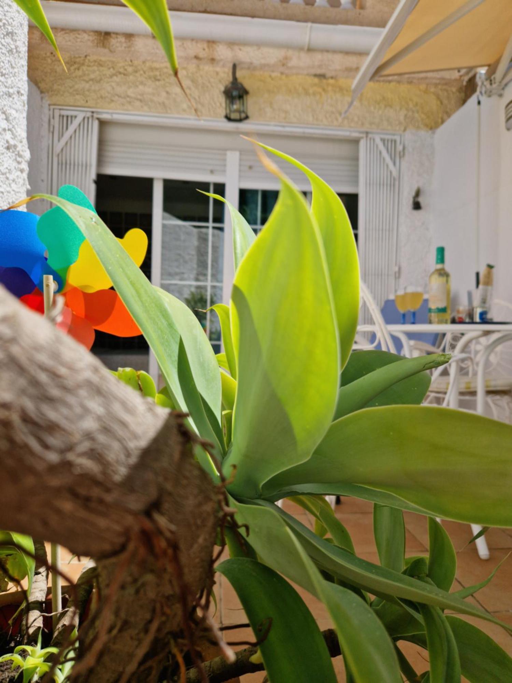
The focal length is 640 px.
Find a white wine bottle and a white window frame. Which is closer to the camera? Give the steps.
White wine bottle: at (439, 290), depth ≈ 236.2 cm
White window frame: at (230, 175), depth ≈ 445.7 cm
Comparison: 236.2 < 445.7
Closer to the camera: white wine bottle
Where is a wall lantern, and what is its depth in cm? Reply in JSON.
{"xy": [235, 99], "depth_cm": 420.2}
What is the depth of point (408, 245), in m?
4.45
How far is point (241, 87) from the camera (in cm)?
418.3
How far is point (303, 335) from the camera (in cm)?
118.8
